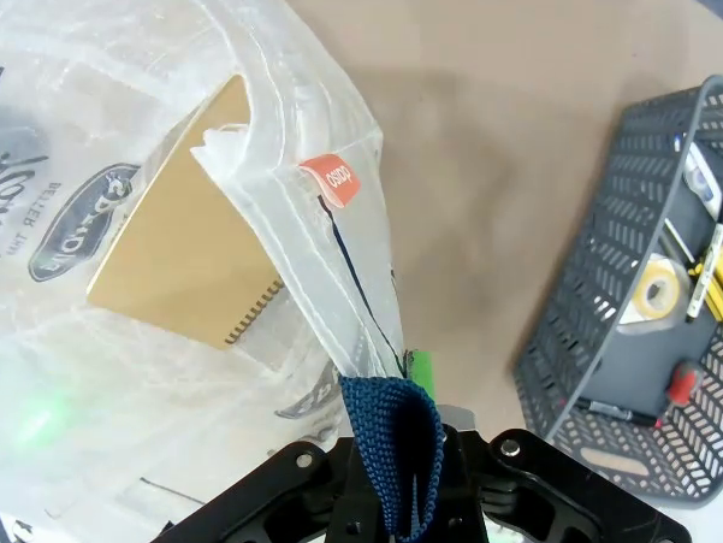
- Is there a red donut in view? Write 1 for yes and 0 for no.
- 0
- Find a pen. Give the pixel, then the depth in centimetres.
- x=705, y=269, 30.2 centimeters
